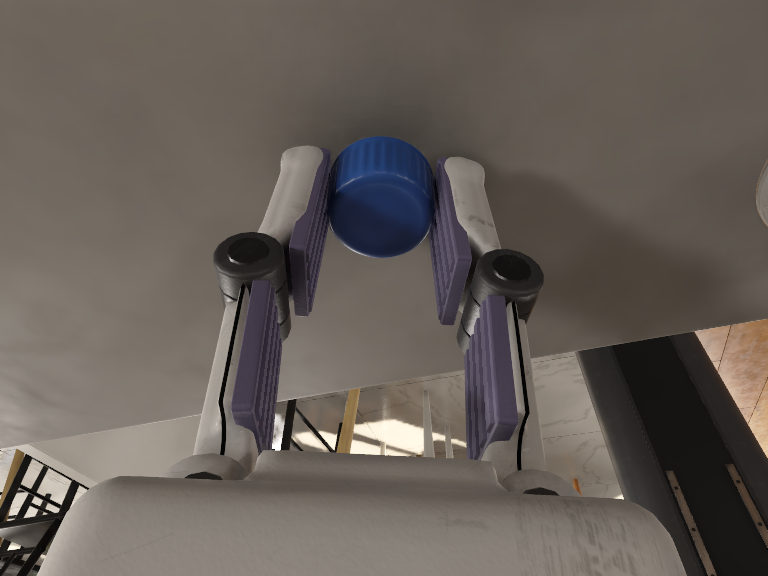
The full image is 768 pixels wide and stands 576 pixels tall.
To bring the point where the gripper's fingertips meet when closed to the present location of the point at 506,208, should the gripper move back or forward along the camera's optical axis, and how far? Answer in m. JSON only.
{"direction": "forward", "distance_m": 0.038}

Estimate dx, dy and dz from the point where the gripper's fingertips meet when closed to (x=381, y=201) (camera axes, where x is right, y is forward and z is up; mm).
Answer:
(0, -6, 3)

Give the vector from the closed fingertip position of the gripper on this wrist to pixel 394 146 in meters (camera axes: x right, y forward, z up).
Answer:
(0.004, -0.003, 0.019)

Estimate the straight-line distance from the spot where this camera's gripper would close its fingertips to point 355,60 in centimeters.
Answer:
4.6

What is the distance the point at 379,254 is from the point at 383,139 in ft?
0.107

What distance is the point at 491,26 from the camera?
13.0 cm

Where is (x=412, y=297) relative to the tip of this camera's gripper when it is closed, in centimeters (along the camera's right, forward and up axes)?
(1.3, 7.2, -2.4)

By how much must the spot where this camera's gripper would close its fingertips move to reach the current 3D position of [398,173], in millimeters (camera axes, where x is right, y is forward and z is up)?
(5, -11, 10)

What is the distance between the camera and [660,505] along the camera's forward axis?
28.71 inches

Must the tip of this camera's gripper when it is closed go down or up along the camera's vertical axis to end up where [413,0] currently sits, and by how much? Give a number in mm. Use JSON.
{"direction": "up", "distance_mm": 56}

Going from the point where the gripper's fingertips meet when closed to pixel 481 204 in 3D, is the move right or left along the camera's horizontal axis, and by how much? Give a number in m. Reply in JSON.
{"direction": "right", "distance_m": 0.026}

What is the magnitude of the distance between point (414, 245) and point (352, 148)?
3.3 centimetres

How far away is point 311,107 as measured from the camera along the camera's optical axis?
0.483 ft

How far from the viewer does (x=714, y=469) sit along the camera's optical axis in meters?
0.739

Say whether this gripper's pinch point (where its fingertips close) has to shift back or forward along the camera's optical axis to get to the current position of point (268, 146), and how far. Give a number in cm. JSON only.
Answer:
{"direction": "forward", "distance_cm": 2.2}

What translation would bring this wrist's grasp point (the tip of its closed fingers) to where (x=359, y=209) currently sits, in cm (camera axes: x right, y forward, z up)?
(-0.6, -0.4, 0.1)

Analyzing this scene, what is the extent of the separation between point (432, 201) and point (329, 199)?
2.8 cm

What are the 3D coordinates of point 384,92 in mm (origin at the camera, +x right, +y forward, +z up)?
(0, 144, 59)

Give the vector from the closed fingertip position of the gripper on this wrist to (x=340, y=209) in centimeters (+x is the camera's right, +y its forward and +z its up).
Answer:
(-1.1, -0.4, 0.1)

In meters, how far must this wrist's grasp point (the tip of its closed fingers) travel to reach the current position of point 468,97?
0.047
